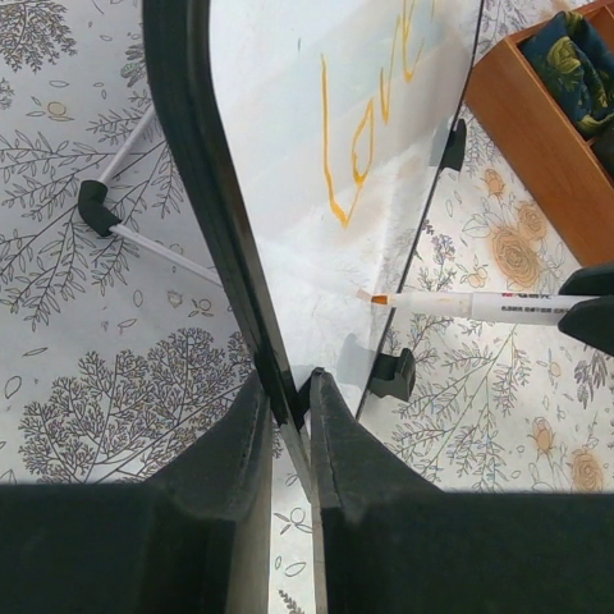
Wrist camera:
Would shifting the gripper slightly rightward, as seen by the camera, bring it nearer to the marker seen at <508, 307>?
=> yes
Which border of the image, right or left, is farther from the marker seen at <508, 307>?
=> left
